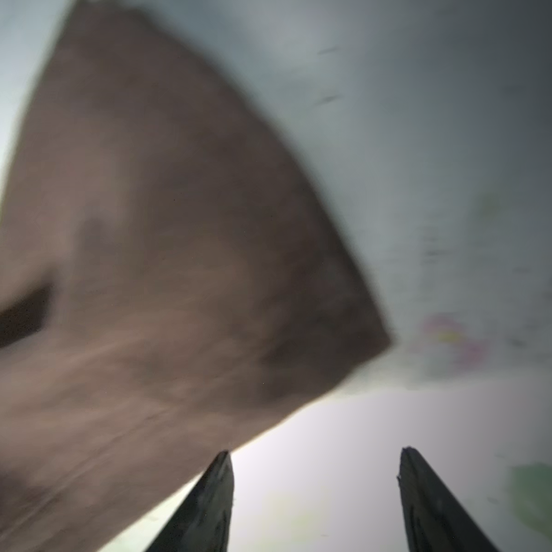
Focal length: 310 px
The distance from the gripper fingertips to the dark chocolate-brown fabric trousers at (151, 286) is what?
7.5 centimetres
